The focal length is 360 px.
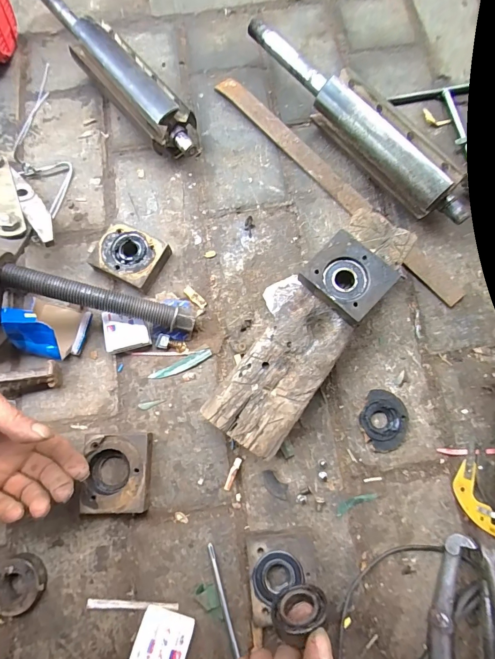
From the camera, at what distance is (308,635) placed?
0.263m

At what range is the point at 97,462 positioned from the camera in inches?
15.93

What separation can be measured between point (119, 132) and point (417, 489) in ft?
2.045

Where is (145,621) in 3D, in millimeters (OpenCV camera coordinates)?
(-103, 293, 363)

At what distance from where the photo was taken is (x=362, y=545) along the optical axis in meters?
0.398

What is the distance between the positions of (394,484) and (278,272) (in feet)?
0.950

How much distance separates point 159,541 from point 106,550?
0.187 ft

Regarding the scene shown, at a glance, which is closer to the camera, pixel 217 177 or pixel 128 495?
pixel 128 495

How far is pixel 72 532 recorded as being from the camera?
0.393 metres

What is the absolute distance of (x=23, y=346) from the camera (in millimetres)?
422

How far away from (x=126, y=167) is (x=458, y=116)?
499mm

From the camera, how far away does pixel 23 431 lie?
31.4 cm

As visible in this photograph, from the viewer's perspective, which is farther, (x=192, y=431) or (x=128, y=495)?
(x=192, y=431)

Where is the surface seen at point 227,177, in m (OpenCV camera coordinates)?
(-0.029, -0.215, 0.513)

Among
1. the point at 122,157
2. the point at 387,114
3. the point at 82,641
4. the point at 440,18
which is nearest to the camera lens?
the point at 82,641

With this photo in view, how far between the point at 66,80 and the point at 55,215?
246 mm

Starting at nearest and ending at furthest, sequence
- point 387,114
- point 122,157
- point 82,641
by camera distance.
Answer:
1. point 82,641
2. point 387,114
3. point 122,157

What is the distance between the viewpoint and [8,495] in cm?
34.6

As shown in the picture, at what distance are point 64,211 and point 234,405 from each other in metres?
0.366

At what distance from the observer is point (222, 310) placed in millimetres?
461

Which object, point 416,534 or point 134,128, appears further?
point 134,128

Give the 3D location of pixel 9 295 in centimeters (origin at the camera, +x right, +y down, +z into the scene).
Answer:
(-30.3, -4.4, 46.1)

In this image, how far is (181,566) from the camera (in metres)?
0.388
